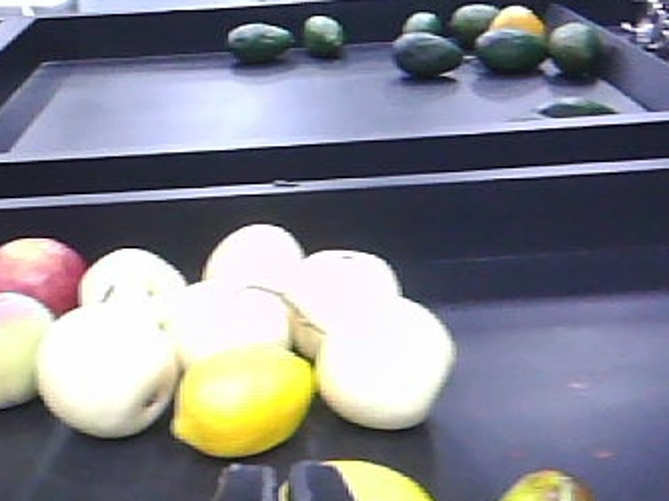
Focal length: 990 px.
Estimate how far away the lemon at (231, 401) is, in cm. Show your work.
Real span ≈ 8.3 cm
Opposite edges: (175, 401), (311, 401)
Span in pixels = 311 - 175 = 136 px
Distance from the camera = focal length * real span / span in pixels = 990 * 8.3 / 136 = 60.4 cm
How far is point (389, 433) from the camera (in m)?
0.613
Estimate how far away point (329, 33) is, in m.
1.503
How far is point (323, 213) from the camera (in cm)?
82.3
